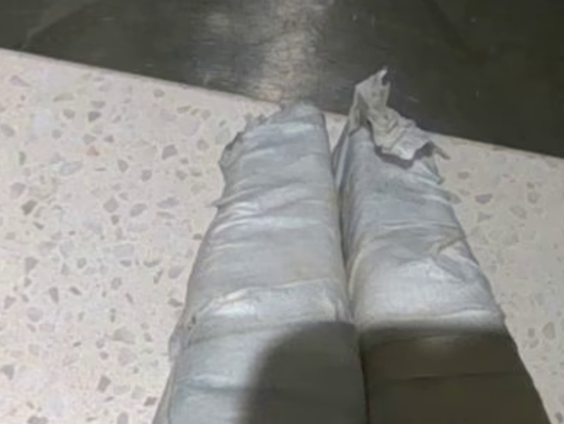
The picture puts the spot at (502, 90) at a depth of 0.495 m.
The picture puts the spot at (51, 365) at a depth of 0.198 m.
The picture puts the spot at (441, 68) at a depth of 0.499 m.
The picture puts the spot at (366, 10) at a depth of 0.511 m.
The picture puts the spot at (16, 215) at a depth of 0.209 m.
